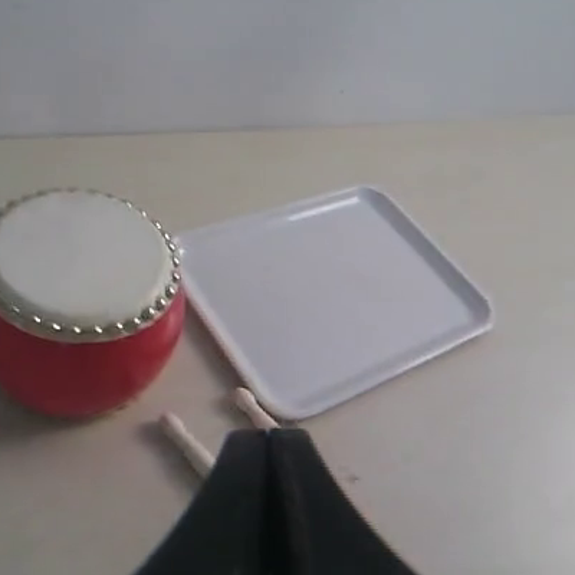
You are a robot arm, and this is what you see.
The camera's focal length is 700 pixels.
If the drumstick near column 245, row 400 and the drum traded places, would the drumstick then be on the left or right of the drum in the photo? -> Left
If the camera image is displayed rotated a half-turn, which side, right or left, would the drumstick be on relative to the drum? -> Left
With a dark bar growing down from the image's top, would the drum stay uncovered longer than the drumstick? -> No
